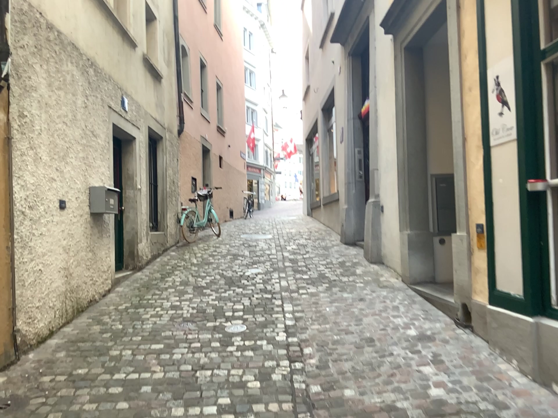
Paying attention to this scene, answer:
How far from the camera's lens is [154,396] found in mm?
2830

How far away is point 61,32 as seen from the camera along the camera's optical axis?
4.36 meters

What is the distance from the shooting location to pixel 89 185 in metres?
4.91

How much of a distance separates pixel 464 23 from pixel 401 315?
247 cm

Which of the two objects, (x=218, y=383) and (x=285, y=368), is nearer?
(x=218, y=383)

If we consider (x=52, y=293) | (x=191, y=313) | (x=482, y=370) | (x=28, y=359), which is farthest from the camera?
(x=191, y=313)

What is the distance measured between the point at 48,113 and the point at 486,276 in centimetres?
379

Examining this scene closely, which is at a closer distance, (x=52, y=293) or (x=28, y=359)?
(x=28, y=359)

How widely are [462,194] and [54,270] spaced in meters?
3.48

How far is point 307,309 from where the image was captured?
452 cm

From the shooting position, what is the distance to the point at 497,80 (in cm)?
315

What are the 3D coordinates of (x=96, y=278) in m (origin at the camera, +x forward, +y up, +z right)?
(4.99, -0.75, -1.92)

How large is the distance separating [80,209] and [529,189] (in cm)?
395

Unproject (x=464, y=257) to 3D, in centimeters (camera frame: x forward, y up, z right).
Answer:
(369, -38, 151)

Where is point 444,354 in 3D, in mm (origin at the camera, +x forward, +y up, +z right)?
(3209, -1007, 1175)

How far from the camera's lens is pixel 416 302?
455cm

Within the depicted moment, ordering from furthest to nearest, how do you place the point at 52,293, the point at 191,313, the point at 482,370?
the point at 191,313 > the point at 52,293 > the point at 482,370

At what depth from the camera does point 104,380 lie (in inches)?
119

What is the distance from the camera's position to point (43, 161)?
3914 millimetres

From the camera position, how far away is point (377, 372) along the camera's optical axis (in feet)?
9.94

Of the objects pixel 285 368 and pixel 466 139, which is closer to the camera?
pixel 285 368

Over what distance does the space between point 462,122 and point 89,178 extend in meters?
3.68

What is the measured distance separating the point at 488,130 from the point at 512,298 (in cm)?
117
